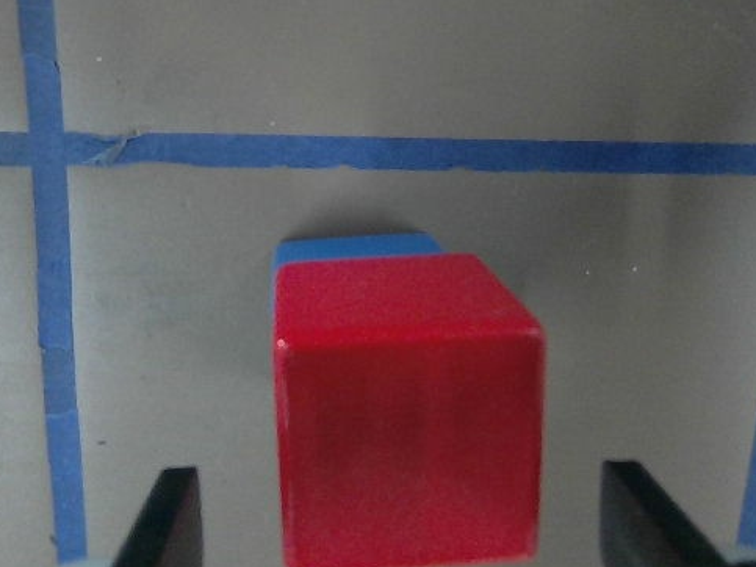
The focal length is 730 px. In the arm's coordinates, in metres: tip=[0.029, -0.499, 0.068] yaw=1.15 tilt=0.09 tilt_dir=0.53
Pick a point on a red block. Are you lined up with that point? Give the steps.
Red block: at (404, 412)
Going straight down, the gripper lands at: (396, 486)
Gap right in the picture ≈ -0.001 m
Gap up in the picture ≈ 0.026 m
Picture right, in the arm's axes = (cos(yaw), sin(yaw)) = (cos(1.15), sin(1.15)) = (0.408, 0.913)
Picture up, in the arm's axes = (-sin(yaw), cos(yaw)) = (-0.913, 0.408)
Move = gap right × picture right + gap up × picture up = -0.001 × (0.408, 0.913) + 0.026 × (-0.913, 0.408) = (-0.024, 0.010) m
Target = tip + move = (0.029, -0.499) + (-0.024, 0.010) = (0.005, -0.489) m
Distance to move = √((-0.024)² + 0.010²) = 0.026 m
Lined up (within 0.02 m)? 0.026 ≥ 0.02, so no
